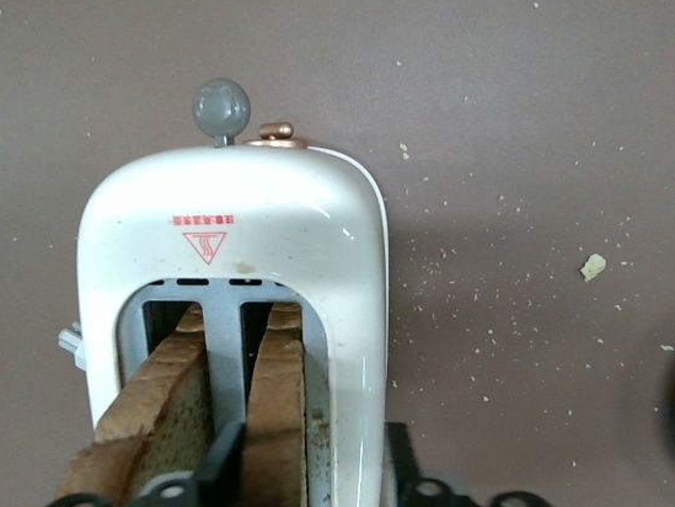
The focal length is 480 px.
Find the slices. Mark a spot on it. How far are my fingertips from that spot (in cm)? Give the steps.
Where the fingertips would meet: at (313, 447), depth ≈ 16.4 cm
Slices: at (276, 435), depth ≈ 14.7 cm
Ahead = object depth − fingertip depth = 14.7 − 16.4 = -1.7 cm
Right of the fingertips ≈ -1.1 cm
Down from the fingertips ≈ -1.0 cm
Straight-line distance = √(ahead² + right² + down²) = √((-1.7)² + (-1.1)² + (-1.0)²) = 2.3 cm
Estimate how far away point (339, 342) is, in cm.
18.9
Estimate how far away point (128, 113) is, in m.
0.33
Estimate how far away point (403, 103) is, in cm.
32.0
